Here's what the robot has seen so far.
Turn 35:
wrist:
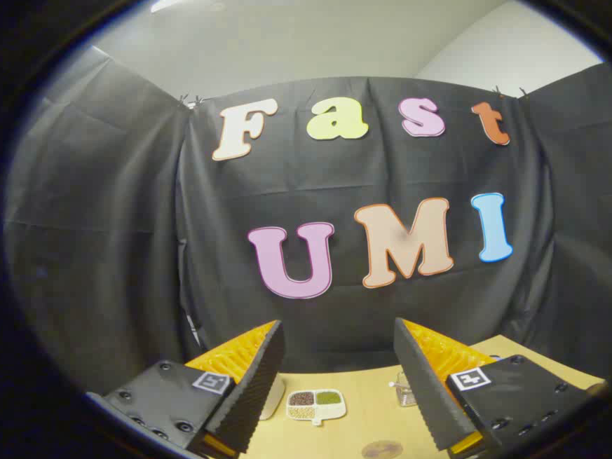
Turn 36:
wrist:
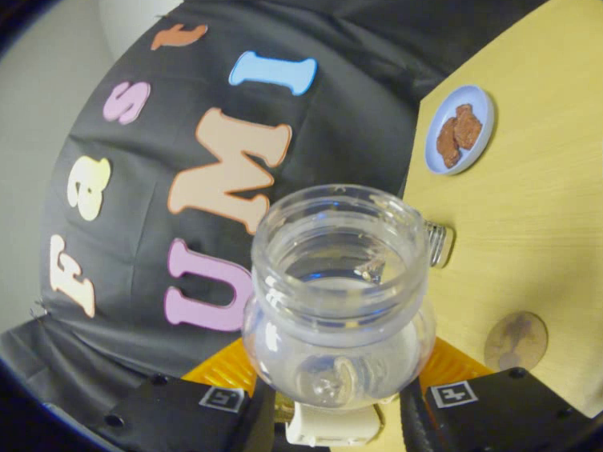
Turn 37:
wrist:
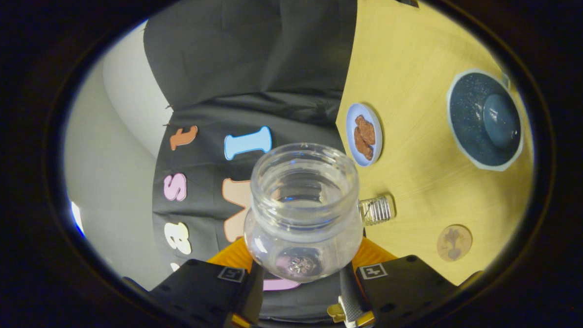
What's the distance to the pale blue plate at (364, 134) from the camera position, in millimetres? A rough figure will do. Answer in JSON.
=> {"answer_mm": 414}
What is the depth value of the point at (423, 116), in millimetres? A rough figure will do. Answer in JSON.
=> {"answer_mm": 198}
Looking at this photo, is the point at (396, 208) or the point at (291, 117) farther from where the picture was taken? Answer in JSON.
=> {"answer": "point at (291, 117)"}
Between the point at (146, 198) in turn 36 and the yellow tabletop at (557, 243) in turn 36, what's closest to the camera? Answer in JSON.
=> {"answer": "yellow tabletop at (557, 243) in turn 36"}
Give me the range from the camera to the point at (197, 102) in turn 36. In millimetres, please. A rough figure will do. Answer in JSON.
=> {"answer_mm": 740}
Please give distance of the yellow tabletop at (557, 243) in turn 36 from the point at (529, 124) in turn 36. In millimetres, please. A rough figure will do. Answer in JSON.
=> {"answer_mm": 201}
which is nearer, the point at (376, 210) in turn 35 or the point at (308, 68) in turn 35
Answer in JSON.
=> {"answer": "point at (376, 210) in turn 35"}
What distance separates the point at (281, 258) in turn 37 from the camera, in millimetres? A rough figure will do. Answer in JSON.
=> {"answer_mm": 85}
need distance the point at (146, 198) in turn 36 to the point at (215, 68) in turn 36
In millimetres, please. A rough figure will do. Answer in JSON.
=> {"answer_mm": 575}
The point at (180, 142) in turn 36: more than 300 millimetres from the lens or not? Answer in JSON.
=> {"answer": true}
